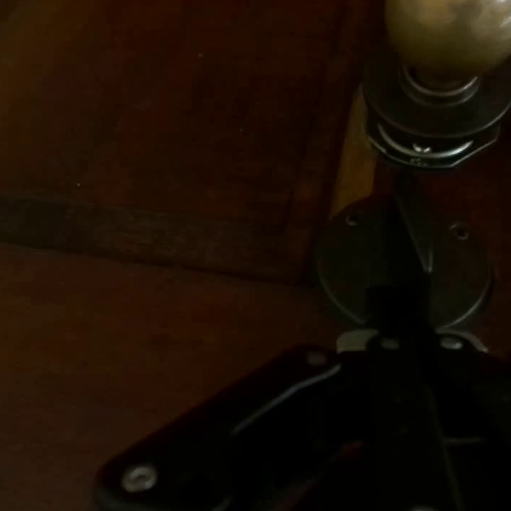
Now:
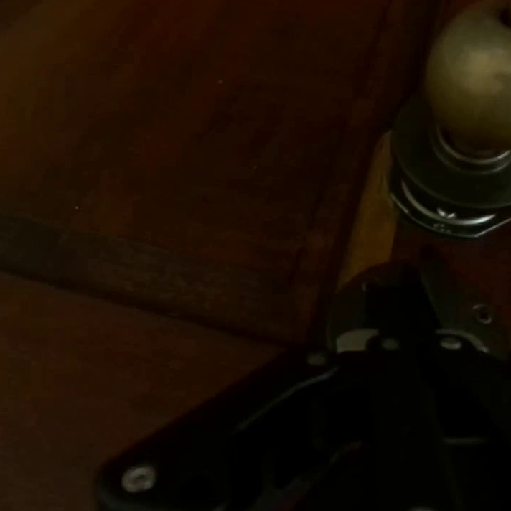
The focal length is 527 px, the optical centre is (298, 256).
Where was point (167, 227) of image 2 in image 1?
[164, 193]
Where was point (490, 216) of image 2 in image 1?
[463, 146]
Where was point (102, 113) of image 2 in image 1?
[92, 96]
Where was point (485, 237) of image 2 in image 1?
[460, 166]
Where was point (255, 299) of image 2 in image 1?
[251, 248]
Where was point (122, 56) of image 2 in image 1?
[105, 42]
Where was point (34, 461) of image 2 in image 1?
[65, 401]
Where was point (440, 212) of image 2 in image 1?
[416, 147]
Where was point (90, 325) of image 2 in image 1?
[101, 283]
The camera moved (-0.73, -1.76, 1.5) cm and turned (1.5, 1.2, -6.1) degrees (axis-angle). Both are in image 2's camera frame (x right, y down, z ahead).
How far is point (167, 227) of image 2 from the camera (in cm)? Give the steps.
Match in image 1: (164, 193)
Lens distortion: small
Corrected for the turn = (164, 193) rotated by (-1.5, -1.2, 6.1) degrees = (159, 192)
Parallax in y = 192 − 227 = -35 px
Pixels from centre = 192 − 256 = -64 px
Depth = (focal length × move down − pixels from centre × move ahead) ÷ parallax = (527 × (-1.76) − (-64) × 1.5) ÷ (-35) = (-927.52 − (-96)) ÷ (-35) = -831.52 ÷ (-35) = 23.8 cm
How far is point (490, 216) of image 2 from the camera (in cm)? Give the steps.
Match in image 1: (463, 146)
Lens distortion: small
Corrected for the turn = (463, 146) rotated by (-1.5, -1.2, 6.1) degrees = (460, 178)
Parallax in y = 178 − 216 = -38 px
Pixels from centre = 178 − 256 = -78 px
Depth = (focal length × move down − pixels from centre × move ahead) ÷ parallax = (527 × (-1.76) − (-78) × 1.5) ÷ (-38) = (-927.52 − (-117)) ÷ (-38) = -810.52 ÷ (-38) = 21.3 cm
